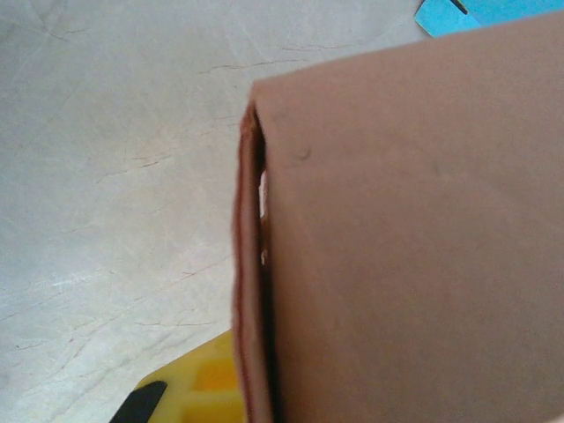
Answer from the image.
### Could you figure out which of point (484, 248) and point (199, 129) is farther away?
My answer is point (199, 129).

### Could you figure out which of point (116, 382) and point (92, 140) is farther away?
My answer is point (116, 382).

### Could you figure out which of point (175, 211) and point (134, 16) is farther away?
My answer is point (175, 211).

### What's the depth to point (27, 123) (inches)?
It's about 5.8 inches away.

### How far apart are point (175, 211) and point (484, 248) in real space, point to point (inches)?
Just about 7.0 inches.

